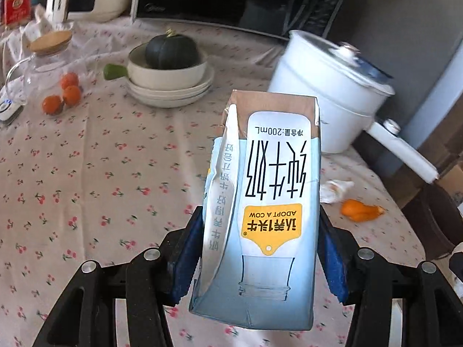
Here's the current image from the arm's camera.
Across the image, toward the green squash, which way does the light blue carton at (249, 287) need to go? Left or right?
left
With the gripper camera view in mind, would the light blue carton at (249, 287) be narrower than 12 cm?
yes
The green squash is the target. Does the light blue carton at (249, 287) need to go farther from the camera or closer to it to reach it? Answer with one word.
farther
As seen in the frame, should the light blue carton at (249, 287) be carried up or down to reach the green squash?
up
